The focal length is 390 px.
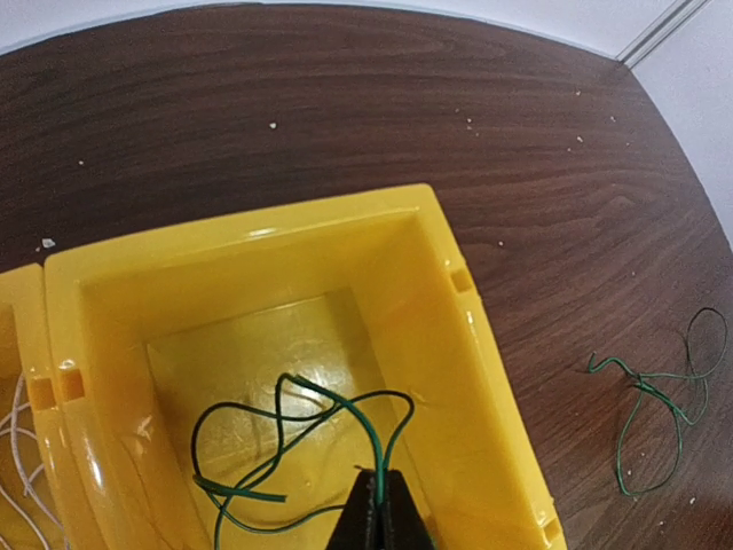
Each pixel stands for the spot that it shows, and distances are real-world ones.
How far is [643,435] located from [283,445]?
0.257 m

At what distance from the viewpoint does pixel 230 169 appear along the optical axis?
18.6 centimetres

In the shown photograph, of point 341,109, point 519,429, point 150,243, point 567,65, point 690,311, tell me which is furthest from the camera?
point 567,65

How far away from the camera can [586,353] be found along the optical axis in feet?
0.755

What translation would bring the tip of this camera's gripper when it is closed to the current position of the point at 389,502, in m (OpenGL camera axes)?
(0.002, 0.006, 0.019)

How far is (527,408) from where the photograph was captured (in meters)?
0.200

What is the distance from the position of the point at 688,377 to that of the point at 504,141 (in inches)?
10.86

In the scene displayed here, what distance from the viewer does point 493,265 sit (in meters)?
0.224

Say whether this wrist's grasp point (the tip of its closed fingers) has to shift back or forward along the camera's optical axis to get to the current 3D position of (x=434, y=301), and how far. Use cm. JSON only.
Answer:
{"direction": "forward", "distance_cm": 3.0}

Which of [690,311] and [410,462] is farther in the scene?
[690,311]

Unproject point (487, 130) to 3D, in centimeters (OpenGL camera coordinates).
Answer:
(8.3, 11.7, -26.5)

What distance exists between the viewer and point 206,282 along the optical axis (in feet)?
0.361

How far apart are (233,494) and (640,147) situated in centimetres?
51.6

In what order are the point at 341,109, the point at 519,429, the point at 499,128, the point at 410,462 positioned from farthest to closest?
the point at 499,128
the point at 341,109
the point at 410,462
the point at 519,429

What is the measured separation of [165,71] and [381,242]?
18.8cm

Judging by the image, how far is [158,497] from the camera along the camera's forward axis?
9.1cm

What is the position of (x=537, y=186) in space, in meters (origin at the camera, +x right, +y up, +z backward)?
(0.121, 0.075, -0.265)

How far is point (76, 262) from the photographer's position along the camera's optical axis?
7.7 centimetres

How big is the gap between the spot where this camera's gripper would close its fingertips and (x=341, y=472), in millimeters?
71

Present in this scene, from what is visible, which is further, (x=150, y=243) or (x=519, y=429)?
(x=519, y=429)

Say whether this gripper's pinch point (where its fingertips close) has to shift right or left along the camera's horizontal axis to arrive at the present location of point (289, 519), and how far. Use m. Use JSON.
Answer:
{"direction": "left", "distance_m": 0.038}

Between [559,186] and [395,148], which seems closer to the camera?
[395,148]

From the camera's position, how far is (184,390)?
144 mm

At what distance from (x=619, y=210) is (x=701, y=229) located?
0.728 feet

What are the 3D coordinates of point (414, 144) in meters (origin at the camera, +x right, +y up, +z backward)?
(0.024, 0.090, -0.234)

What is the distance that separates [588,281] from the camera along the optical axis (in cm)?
25.2

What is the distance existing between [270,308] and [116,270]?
88 mm
